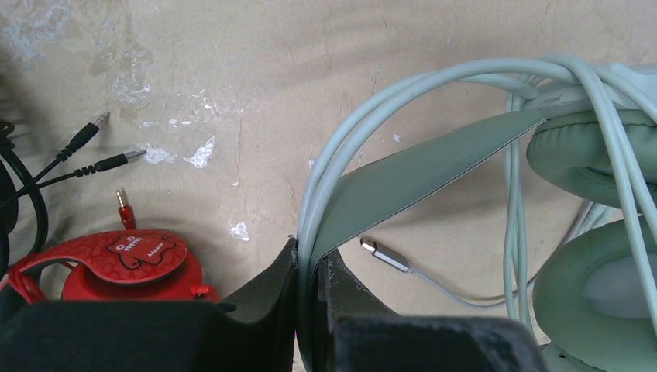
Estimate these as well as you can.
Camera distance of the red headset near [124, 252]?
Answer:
22.3 centimeters
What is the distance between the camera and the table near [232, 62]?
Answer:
24.7 centimeters
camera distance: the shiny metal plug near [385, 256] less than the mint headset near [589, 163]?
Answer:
No
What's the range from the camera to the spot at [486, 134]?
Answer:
13.9 centimeters
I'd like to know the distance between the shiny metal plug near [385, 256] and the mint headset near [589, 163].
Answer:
17.2 centimeters
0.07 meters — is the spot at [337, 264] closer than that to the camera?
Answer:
No
